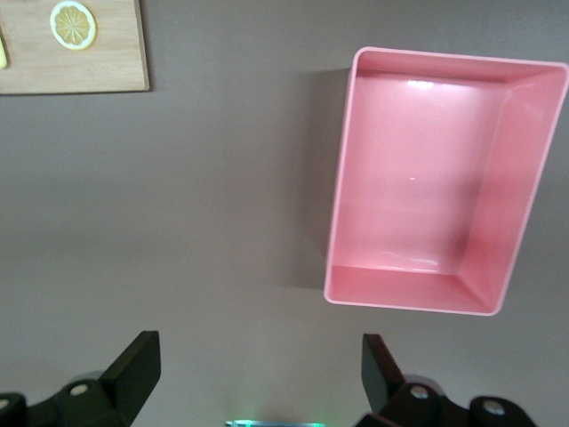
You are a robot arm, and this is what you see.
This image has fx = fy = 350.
Need depth of the spot at pixel (21, 302) from the camera. Report lengths in cm. A rough figure will do. Write numbers in words.
=> sixty centimetres
Does the gap between the lens and the spot at pixel (556, 283) exceed 23 centimetres?
=> yep
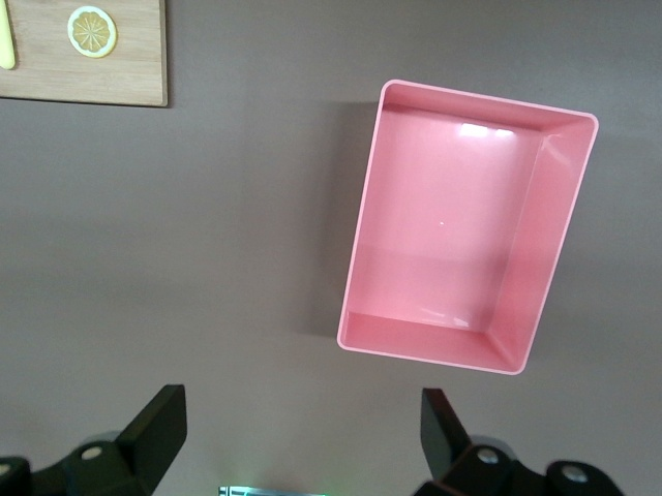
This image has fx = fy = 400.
Need depth of the spot at pixel (19, 469) from the camera. Report lengths in cm. A rough figure will do. Write numbers in words.
=> ten centimetres
Does the gap between the lens and the spot at pixel (51, 289) exceed 30 centimetres?
=> yep
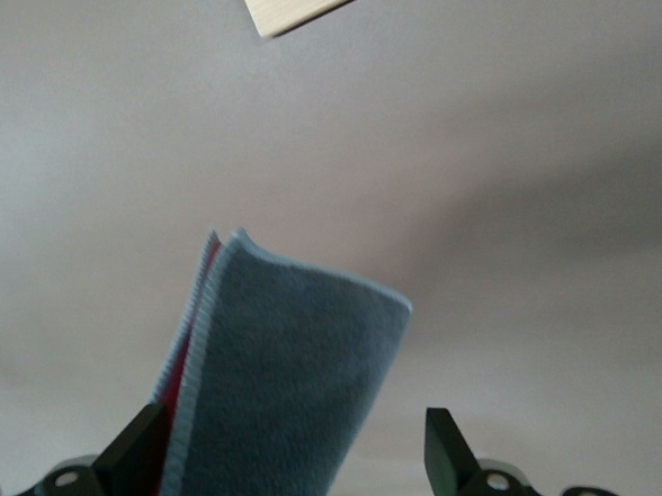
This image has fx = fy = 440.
Need depth of the spot at pixel (187, 138) from the camera. Report lengths in cm. A rough figure will do. Write numbers in words.
=> forty-five centimetres
Does the gap between the lens and the spot at pixel (366, 472) exceed 31 centimetres?
=> yep
